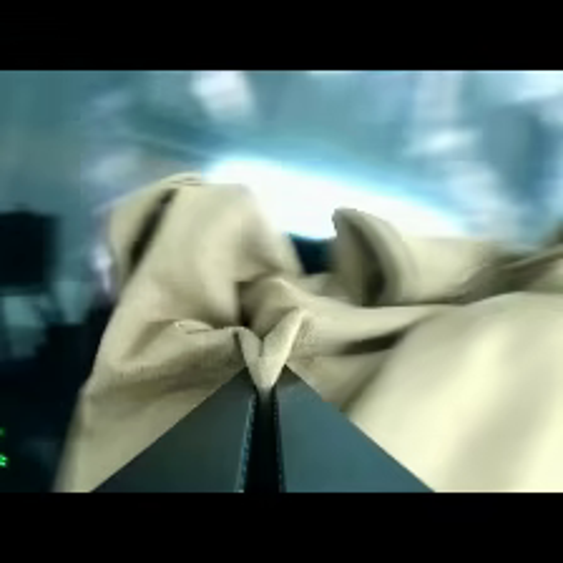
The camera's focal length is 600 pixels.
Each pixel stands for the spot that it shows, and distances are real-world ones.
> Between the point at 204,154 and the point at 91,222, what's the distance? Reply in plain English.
Taking depth into account, the point at 204,154 and the point at 91,222 are 4.6 cm apart.
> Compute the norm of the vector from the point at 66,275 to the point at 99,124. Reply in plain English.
The distance from the point at 66,275 to the point at 99,124 is 5.2 cm.
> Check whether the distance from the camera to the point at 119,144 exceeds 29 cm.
No
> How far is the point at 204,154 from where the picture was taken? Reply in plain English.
Seen from the camera, the point at 204,154 lies at a depth of 21.4 cm.
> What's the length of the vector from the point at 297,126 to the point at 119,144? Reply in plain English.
Between the point at 297,126 and the point at 119,144, the distance is 6.7 cm.
